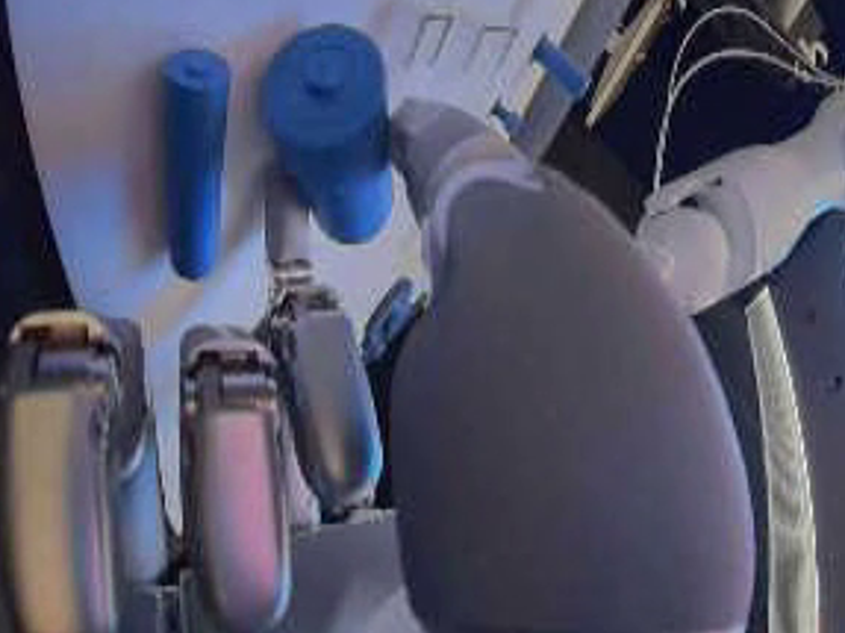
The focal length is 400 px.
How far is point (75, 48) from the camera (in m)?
0.058
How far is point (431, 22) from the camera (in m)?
0.127
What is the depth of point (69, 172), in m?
0.071
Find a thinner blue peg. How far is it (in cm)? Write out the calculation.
Position in the image: (189, 160)
Opposite edges: (194, 51), (194, 278)
Size in pixels = 278 - 51 = 227 px
Actual size ~ 5.0 cm
Distance = focal length * actual size / size in pixels = 400 * 5.0 / 227 = 8.8 cm
